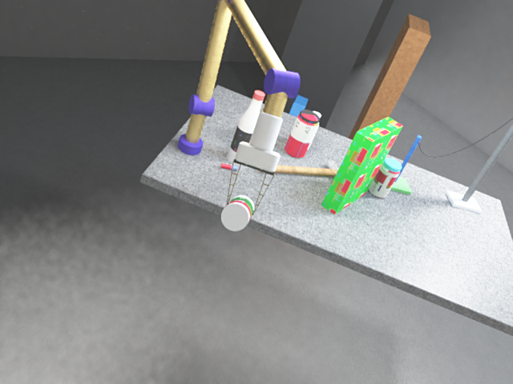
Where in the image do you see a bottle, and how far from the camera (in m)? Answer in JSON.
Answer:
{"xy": [237, 213], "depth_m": 1.113}

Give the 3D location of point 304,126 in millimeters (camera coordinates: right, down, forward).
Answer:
(151, -206, 1711)

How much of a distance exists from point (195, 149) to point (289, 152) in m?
0.346

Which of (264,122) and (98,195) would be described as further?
(98,195)

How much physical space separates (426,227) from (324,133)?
531 mm

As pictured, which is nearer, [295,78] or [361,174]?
[295,78]

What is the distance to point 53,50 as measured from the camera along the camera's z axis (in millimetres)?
3522

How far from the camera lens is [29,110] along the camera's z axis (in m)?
2.986

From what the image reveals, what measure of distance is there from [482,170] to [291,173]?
0.665 m

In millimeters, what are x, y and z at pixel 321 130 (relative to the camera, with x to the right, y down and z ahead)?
(240, -231, 2013)

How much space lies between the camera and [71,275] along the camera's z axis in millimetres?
2161

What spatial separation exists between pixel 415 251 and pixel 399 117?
3.304m

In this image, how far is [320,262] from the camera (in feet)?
8.967

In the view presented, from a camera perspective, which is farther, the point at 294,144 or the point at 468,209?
the point at 468,209

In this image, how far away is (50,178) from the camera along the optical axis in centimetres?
258.9

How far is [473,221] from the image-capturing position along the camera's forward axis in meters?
1.823

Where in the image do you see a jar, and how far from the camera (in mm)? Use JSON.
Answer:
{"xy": [301, 134], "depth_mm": 1725}

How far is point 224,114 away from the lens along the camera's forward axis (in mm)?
1870

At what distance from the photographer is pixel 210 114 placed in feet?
5.016
